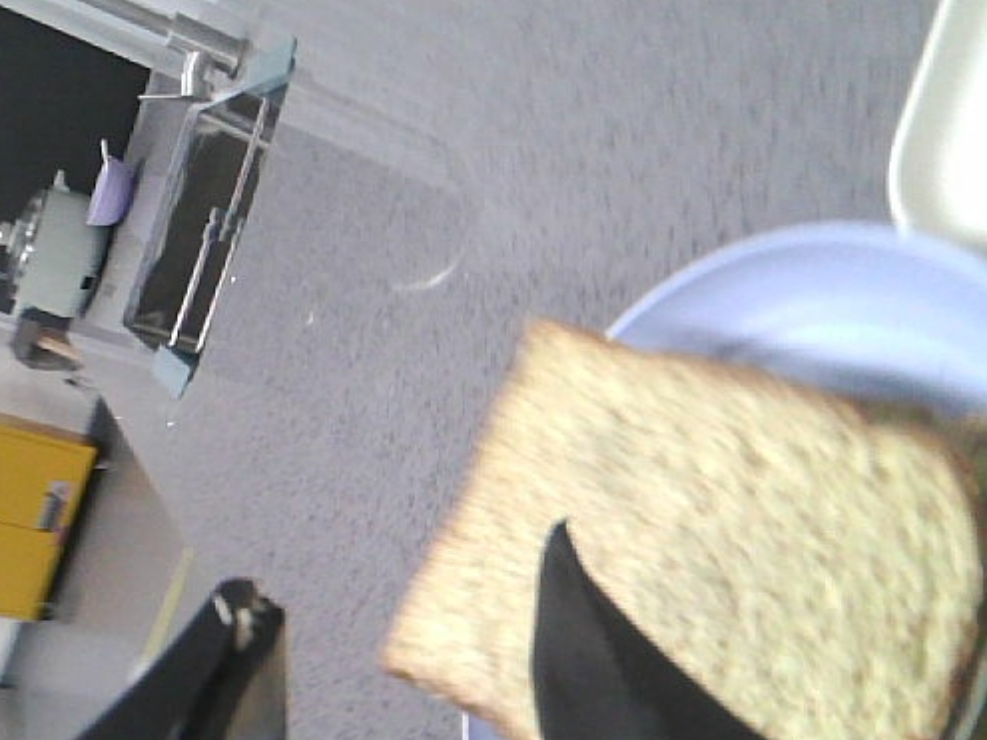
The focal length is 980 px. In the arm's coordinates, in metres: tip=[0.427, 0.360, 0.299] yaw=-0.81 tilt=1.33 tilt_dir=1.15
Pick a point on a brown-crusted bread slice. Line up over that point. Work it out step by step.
Brown-crusted bread slice: pixel (784, 539)
Going straight down, the gripper lands: right of the image
Error right in the image: about -0.020 m
Error up in the image: about 0.065 m
Image right, in the arm's axes = (cos(yaw), sin(yaw)) = (cos(-0.81), sin(-0.81)) = (0.689, -0.724)
Image up, in the arm's axes = (-sin(yaw), cos(yaw)) = (0.724, 0.689)
Move = error right * image right + error up * image up = -0.020 * (0.689, -0.724) + 0.065 * (0.724, 0.689) = (0.033, 0.059) m
New position = tip + move = (0.427, 0.360) + (0.033, 0.059) = (0.460, 0.419) m
Length of the move = sqrt(0.033^2 + 0.059^2) = 0.068 m
Already lined up (within 0.02 m)? 0.068 >= 0.02, so no
